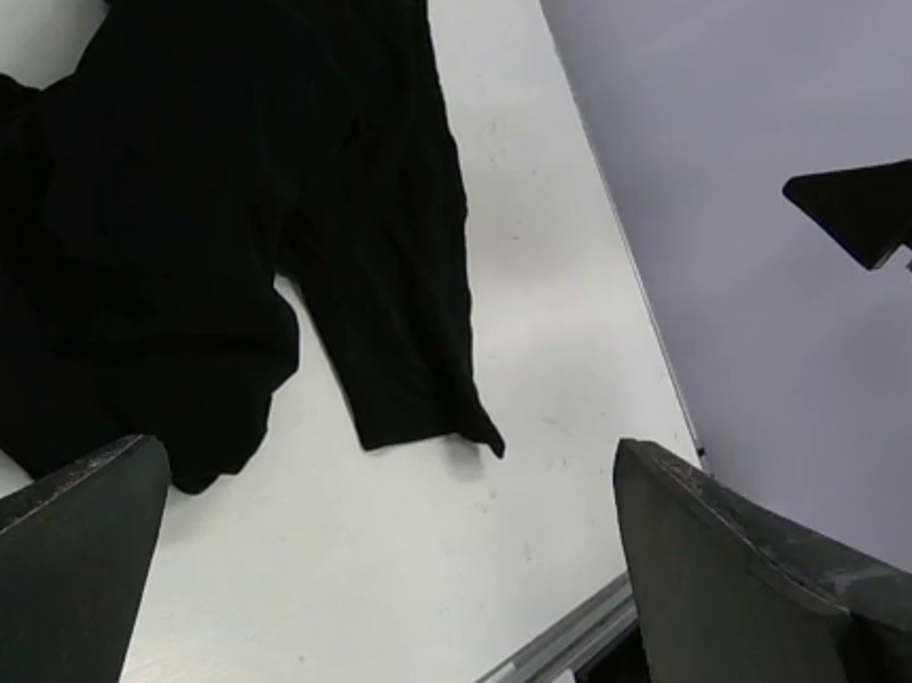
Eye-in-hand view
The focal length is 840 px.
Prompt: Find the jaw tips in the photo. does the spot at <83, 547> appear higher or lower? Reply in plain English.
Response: The spot at <83, 547> is lower in the photo.

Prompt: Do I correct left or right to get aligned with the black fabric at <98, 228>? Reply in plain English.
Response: From the hand's current position, the black fabric at <98, 228> is to the left.

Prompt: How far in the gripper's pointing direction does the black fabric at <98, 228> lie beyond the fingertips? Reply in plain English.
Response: The forward distance from the fingertips along the gripper's axis to the black fabric at <98, 228> is 211 mm.

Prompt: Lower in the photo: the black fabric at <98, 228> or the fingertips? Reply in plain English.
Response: The fingertips are lower in the photo.

